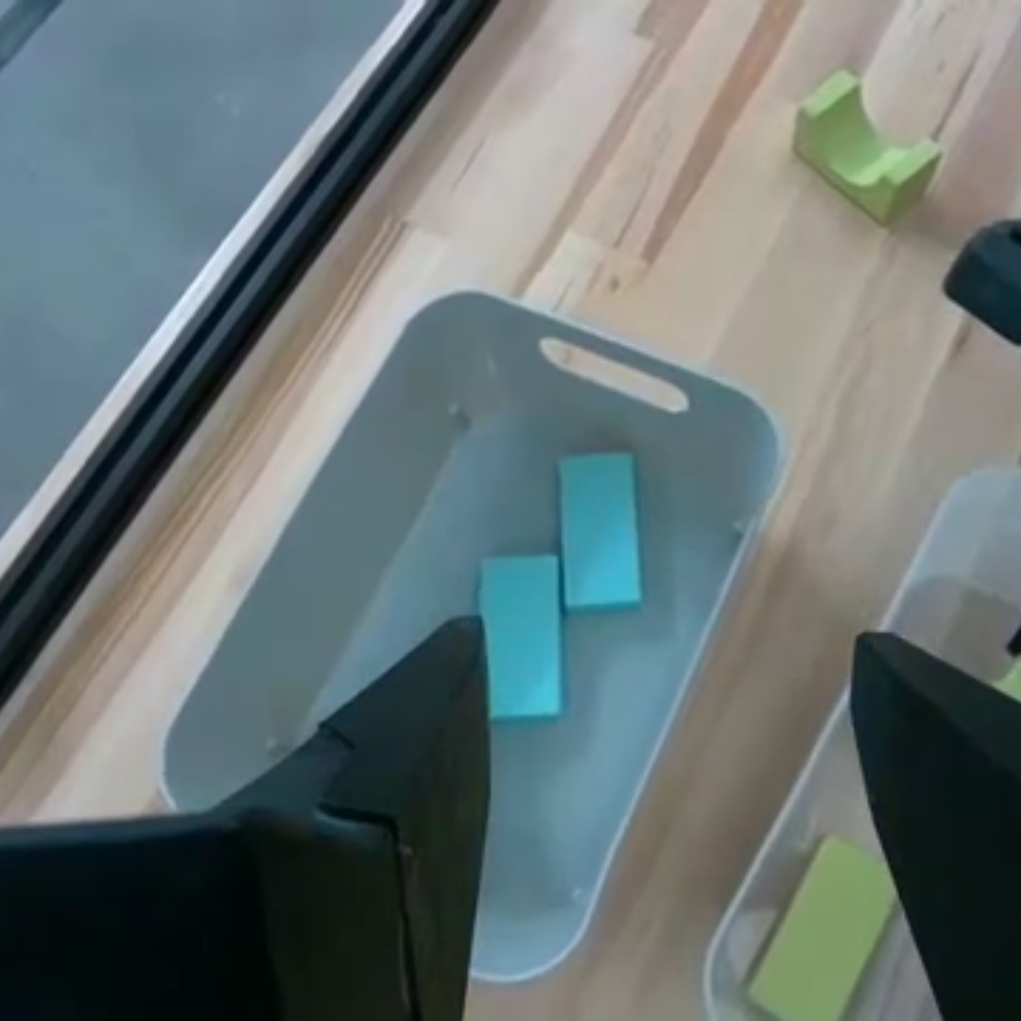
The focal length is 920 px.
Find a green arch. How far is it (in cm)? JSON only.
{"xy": [866, 137], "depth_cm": 42.1}
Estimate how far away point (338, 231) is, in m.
0.425
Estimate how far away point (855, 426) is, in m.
0.389
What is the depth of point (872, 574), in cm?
36.8
